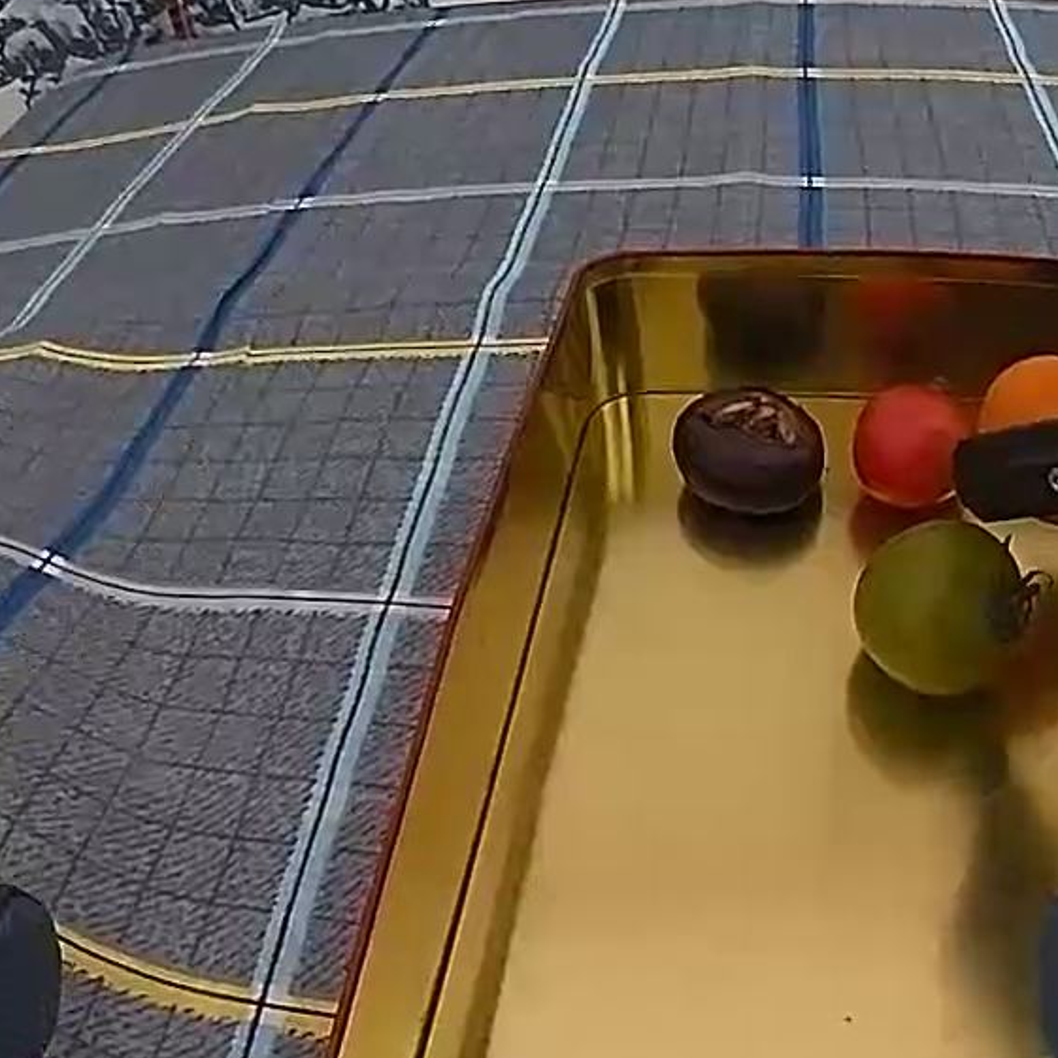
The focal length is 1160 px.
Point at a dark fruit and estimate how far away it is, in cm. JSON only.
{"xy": [749, 455], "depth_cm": 28.2}
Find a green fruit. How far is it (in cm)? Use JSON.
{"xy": [938, 608], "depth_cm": 22.6}
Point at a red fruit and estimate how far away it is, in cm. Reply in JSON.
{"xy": [908, 438], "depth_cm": 27.0}
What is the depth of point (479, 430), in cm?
33.6
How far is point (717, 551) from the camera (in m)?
0.290
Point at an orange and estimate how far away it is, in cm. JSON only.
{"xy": [1043, 387], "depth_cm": 24.5}
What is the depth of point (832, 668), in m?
0.259
